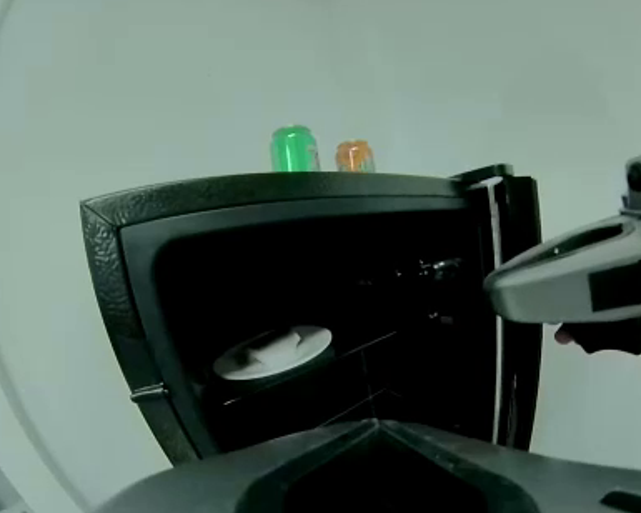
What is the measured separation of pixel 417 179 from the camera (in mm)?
220

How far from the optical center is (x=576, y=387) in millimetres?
392

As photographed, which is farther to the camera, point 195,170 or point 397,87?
point 397,87

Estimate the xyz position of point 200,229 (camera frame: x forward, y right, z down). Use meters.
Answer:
(0.145, -0.069, -0.017)

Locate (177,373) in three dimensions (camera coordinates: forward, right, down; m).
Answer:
(0.130, -0.085, 0.063)

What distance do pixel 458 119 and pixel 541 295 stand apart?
2.224ft

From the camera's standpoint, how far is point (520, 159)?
483 millimetres

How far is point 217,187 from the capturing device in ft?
0.489

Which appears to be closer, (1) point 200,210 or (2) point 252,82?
(1) point 200,210

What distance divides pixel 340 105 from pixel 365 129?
10.6 cm

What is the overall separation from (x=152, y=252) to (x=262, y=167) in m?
0.504

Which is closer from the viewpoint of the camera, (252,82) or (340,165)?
(340,165)

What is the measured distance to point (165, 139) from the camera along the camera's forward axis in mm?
466

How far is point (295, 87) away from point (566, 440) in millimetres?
1292

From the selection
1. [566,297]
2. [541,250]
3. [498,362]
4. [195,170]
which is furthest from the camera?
[195,170]

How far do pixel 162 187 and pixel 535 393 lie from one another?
44.7 centimetres

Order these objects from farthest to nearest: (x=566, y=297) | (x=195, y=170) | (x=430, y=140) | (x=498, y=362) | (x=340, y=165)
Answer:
(x=430, y=140)
(x=195, y=170)
(x=340, y=165)
(x=498, y=362)
(x=566, y=297)

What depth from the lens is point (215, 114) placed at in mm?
533

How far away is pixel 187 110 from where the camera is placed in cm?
49.4

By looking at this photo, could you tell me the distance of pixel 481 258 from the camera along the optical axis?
0.879 ft

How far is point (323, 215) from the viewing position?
0.179 m

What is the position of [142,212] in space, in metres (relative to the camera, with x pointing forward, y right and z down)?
(0.131, -0.098, -0.027)

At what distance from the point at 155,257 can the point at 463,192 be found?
0.284 m
